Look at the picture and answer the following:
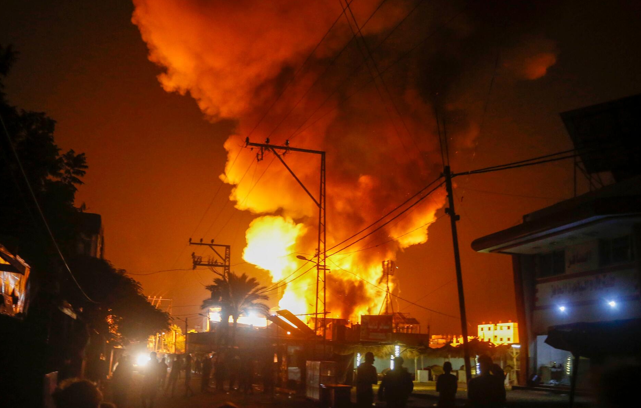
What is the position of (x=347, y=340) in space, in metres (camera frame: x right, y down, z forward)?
(1.56, 7.81, 30.52)

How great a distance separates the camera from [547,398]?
20.2m

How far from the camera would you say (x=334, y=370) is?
63.2 ft

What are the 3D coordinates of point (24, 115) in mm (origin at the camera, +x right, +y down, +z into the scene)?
(-8510, -2558, 15158)

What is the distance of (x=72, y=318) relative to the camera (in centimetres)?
1860

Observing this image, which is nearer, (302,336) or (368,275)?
(302,336)

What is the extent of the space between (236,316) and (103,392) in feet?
61.0

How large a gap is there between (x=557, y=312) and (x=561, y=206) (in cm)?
461

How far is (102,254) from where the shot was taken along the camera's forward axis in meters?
36.9

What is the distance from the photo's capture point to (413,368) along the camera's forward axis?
127 feet

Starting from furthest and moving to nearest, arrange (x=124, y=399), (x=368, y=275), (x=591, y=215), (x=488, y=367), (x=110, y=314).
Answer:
(x=368, y=275) → (x=110, y=314) → (x=591, y=215) → (x=124, y=399) → (x=488, y=367)

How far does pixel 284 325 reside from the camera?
3270cm

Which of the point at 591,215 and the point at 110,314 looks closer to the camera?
the point at 591,215

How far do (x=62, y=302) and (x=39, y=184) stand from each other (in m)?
3.61

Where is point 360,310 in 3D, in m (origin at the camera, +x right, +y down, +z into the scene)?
(4.55, 12.19, 61.23)

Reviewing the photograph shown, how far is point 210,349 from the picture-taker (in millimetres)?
51575

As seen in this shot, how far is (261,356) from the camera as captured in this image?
105ft

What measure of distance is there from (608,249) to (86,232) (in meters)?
28.0

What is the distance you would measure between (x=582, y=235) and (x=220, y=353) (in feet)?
73.0

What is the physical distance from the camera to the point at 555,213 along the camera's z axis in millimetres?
21049

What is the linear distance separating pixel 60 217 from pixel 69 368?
615 cm

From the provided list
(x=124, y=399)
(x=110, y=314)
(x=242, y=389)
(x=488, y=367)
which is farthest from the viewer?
(x=242, y=389)

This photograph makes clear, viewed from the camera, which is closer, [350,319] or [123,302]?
[123,302]
